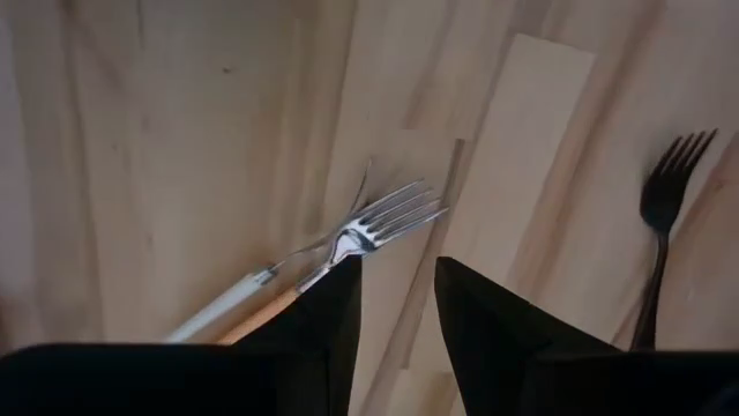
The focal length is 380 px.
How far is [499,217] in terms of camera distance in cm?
20.2

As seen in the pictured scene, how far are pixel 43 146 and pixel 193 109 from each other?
0.071m

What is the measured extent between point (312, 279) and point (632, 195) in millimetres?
182

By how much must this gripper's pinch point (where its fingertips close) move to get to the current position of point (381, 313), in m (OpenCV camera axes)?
(-0.004, 0.042, 0.113)

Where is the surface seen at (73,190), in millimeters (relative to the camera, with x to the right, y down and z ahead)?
(-143, -10, 176)

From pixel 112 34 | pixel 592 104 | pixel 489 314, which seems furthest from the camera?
pixel 592 104

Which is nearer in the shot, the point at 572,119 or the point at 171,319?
the point at 572,119

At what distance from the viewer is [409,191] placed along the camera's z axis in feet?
0.629

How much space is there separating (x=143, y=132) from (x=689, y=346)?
1.178 feet

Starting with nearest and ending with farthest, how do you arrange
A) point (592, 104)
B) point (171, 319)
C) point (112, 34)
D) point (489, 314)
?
point (489, 314) → point (112, 34) → point (592, 104) → point (171, 319)

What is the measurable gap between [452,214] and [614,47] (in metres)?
0.108

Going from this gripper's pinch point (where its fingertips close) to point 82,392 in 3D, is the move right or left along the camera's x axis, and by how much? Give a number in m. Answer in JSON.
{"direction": "left", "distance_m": 0.037}

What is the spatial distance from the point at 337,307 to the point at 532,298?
19.1cm

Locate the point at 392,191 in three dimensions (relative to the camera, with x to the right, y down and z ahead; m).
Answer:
(0.010, -0.010, 0.191)

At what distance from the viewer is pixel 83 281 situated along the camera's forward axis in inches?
7.76

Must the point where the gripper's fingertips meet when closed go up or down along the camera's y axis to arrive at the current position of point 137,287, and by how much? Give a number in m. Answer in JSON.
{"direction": "down", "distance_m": 0.022}

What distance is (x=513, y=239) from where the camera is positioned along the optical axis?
0.685 ft

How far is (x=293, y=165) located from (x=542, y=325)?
0.141 meters

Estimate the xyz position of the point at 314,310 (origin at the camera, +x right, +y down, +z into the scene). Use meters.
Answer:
(-0.011, 0.019, 0.070)

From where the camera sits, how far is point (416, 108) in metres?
0.175

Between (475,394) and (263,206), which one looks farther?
(263,206)

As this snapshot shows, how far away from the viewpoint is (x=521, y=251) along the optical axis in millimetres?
212

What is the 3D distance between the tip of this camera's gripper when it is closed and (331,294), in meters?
0.037

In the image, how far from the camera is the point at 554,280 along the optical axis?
22.3 cm

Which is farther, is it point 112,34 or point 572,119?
point 572,119

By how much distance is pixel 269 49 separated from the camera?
15.9 centimetres

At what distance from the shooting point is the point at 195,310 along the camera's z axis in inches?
8.28
